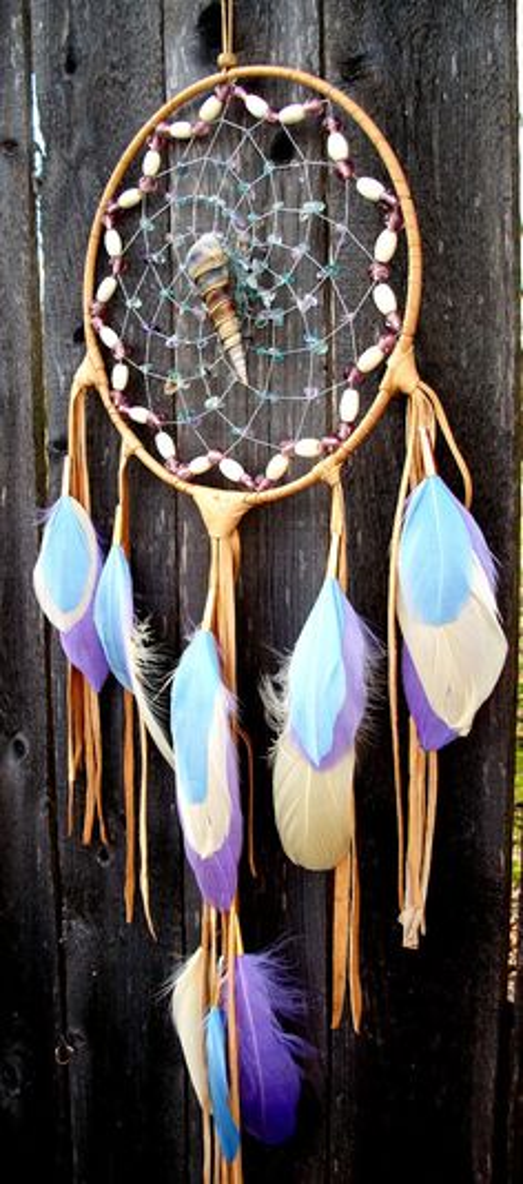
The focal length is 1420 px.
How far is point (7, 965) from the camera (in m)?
0.841
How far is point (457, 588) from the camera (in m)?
0.599
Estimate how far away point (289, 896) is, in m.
0.716
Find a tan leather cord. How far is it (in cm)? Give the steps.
Pixel: (351, 861)
Opposite edges: (337, 466), (355, 1029)
Size in pixels = sqrt((355 - 337)**2 + (1029 - 466)**2) = 563 px
Physical size ~ 26.1 cm
Distance from the camera = focal length * physical size / size in pixels = 1420 * 26.1 / 563 = 65.8 cm
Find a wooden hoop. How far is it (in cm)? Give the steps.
Pixel: (400, 355)
Opposite edges: (240, 515), (289, 67)
Size in pixels = sqrt((289 - 240)**2 + (515 - 67)**2) = 451 px
Physical size ~ 19.7 cm
Distance from the camera = focal length * physical size / size in pixels = 1420 * 19.7 / 451 = 62.0 cm
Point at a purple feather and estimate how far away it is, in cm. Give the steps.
Pixel: (269, 1047)
Opposite edges: (262, 954), (273, 1142)
Size in pixels = sqrt((273 - 262)**2 + (1142 - 954)**2) = 188 px
Physical size ~ 9.1 cm
Distance from the camera = focal length * physical size / size in pixels = 1420 * 9.1 / 188 = 68.7 cm
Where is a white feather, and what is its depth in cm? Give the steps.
Pixel: (457, 655)
Opposite edges: (453, 730), (475, 559)
Size in pixels = sqrt((475 - 453)**2 + (730 - 559)**2) = 172 px
Physical size ~ 7.3 cm
Distance from the camera = focal length * physical size / size in pixels = 1420 * 7.3 / 172 = 60.3 cm
